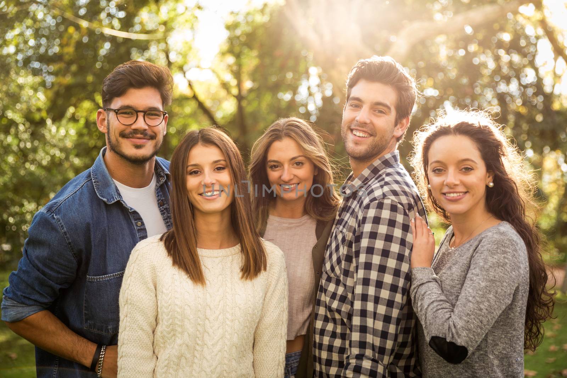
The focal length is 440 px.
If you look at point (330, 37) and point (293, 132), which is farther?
point (330, 37)

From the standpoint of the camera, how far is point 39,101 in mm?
10250

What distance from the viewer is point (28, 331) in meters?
2.53

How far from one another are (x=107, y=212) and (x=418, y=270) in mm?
1821

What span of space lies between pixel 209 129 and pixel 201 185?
0.36 m

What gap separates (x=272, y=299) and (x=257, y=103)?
10.1 meters

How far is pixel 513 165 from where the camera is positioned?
2.47m

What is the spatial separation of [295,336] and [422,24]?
5.97 meters

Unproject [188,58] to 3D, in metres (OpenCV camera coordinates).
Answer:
(-2.96, -4.07, 13.86)

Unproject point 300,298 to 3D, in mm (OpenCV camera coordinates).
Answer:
(109, 709, 2871)

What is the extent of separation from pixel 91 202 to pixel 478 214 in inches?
86.7

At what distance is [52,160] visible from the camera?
31.1 feet

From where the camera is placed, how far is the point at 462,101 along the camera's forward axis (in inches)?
320

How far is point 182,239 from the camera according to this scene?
2.43 metres

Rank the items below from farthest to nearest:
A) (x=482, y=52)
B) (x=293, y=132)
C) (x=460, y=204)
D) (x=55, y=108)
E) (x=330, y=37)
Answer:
1. (x=55, y=108)
2. (x=482, y=52)
3. (x=330, y=37)
4. (x=293, y=132)
5. (x=460, y=204)

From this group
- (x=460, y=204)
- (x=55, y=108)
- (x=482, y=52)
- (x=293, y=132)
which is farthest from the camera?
(x=55, y=108)

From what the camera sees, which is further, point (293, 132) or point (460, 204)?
point (293, 132)

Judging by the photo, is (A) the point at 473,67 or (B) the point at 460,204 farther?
(A) the point at 473,67

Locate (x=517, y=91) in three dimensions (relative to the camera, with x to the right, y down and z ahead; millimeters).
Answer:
(4554, -1903, 8625)

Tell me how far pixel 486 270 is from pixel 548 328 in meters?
6.88

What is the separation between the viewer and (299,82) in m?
9.41

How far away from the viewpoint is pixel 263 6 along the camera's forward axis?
10.2 metres

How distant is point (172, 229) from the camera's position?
249 cm
